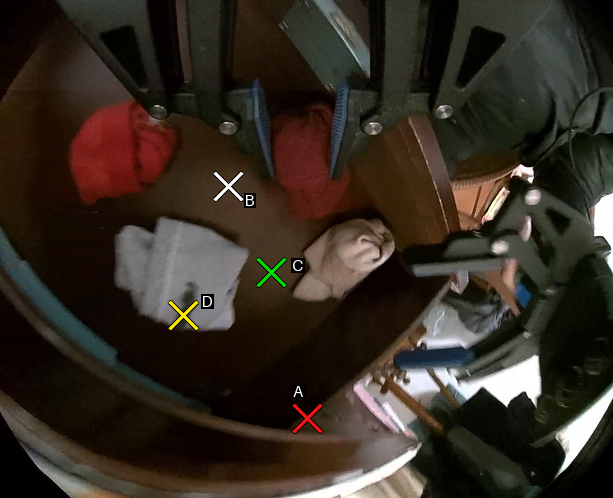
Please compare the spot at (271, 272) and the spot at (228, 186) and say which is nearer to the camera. the spot at (228, 186)
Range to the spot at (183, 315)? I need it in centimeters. 14.3 centimetres
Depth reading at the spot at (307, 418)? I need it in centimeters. 17.3 centimetres
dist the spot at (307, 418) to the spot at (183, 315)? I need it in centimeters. 14.8 centimetres
